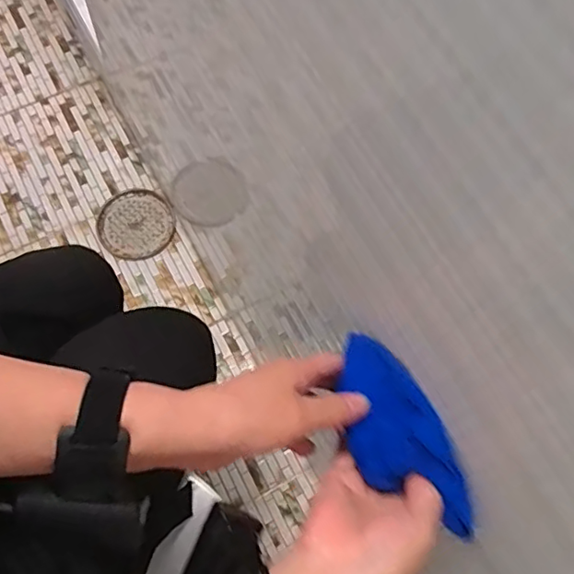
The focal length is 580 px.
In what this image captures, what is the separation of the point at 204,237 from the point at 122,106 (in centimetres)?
36.9

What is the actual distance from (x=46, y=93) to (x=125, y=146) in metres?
0.24

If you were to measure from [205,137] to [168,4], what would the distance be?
15.42 inches

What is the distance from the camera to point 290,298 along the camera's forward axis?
1.09 meters

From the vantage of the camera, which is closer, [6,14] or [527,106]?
[527,106]

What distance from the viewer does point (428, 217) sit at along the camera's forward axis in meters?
0.31

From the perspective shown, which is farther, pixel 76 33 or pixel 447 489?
pixel 76 33

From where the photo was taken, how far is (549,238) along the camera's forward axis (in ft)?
0.77

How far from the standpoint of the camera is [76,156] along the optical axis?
1.20m

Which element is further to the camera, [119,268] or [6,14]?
[6,14]

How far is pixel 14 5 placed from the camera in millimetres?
1375

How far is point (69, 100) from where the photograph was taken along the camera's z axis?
124.8 centimetres

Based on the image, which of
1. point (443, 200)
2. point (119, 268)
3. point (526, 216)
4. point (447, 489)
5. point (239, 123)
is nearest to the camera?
point (526, 216)

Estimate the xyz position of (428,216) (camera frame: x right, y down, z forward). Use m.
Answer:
(0.076, -0.038, 0.310)

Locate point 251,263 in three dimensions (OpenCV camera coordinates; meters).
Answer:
(-0.069, -0.046, 1.112)

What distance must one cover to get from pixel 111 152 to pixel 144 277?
0.962 ft

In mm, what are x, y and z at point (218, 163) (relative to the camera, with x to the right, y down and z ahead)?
(-139, -252, 1191)

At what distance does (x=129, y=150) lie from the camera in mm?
1198

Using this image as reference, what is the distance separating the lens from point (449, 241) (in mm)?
305

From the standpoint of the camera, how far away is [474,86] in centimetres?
23.7

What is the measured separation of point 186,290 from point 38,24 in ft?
2.51

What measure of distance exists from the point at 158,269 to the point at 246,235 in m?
0.18

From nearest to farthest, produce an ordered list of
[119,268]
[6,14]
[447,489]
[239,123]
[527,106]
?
[527,106]
[447,489]
[119,268]
[239,123]
[6,14]
